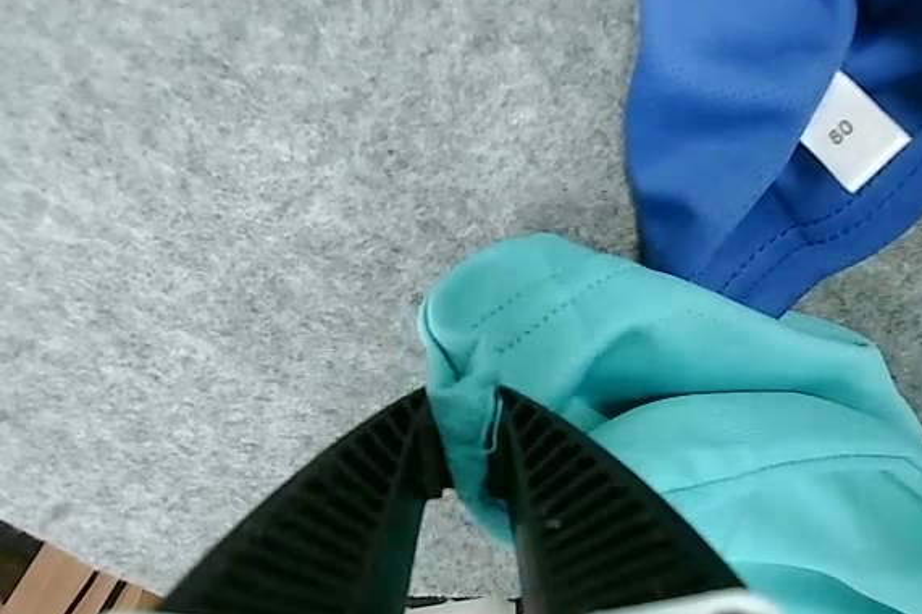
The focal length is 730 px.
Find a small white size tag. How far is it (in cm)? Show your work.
Position in the image: (854, 141)
Endpoints: (819, 105), (881, 167)
Size in pixels = √((881 − 819)² + (167 − 105)²) = 88 px
Actual size ≈ 1.6 cm
Depth = focal length × actual size / size in pixels = 730 × 1.6 / 88 = 13.3 cm
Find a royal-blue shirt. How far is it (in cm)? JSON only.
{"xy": [759, 18], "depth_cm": 13.4}
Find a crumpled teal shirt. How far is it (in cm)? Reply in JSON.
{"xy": [711, 390], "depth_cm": 16.1}
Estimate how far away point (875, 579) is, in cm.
17.8
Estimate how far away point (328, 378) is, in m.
0.195
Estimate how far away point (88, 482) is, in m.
0.213
